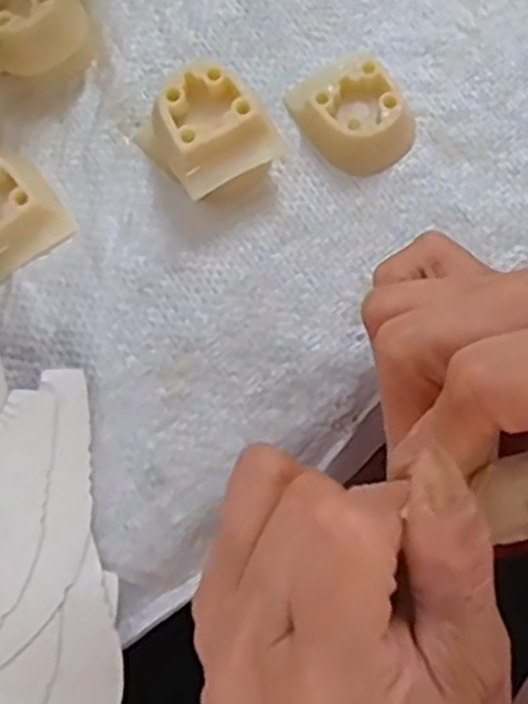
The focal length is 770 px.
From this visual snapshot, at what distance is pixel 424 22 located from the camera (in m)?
0.287

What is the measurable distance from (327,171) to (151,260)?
0.073 metres

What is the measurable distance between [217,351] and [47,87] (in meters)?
0.124

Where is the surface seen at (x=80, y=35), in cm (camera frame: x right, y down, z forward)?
(-6.8, -11.9, 27.7)

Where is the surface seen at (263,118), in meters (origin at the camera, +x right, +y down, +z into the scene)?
(0.000, -0.082, 0.258)

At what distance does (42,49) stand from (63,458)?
0.471 feet

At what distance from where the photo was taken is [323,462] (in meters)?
0.277

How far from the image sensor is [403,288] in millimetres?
214

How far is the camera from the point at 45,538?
0.850 ft

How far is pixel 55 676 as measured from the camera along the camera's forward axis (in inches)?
10.46

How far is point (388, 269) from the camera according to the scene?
235 mm

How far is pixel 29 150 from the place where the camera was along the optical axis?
0.290 m

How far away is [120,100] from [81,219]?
4.9cm

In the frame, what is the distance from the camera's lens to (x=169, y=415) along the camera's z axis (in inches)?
10.80

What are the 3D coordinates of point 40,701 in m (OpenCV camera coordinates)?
(-0.070, 0.109, 0.267)

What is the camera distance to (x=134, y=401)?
27.5 centimetres

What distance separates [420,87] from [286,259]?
87 mm

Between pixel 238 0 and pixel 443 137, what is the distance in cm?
9.9
